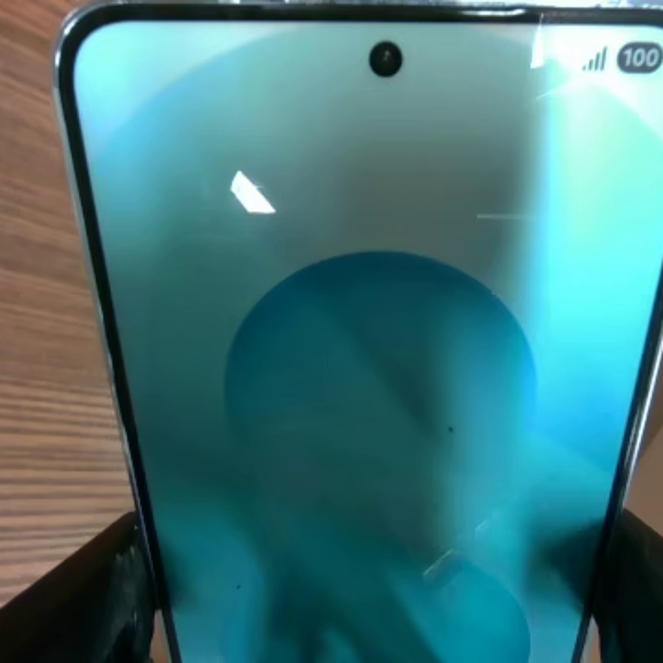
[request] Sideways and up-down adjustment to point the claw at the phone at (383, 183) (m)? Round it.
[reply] 0.00 m right and 0.06 m up
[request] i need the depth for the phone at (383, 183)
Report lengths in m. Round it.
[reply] 0.07 m
